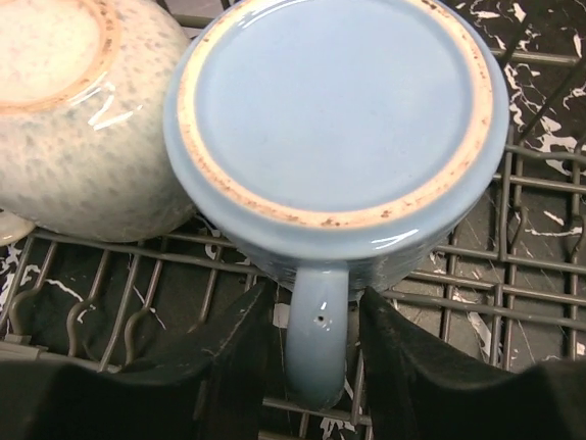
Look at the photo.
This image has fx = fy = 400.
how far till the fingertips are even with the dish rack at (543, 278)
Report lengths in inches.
1.2 inches
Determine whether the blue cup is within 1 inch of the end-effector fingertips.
no
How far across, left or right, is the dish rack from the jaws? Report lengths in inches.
4.3 inches right
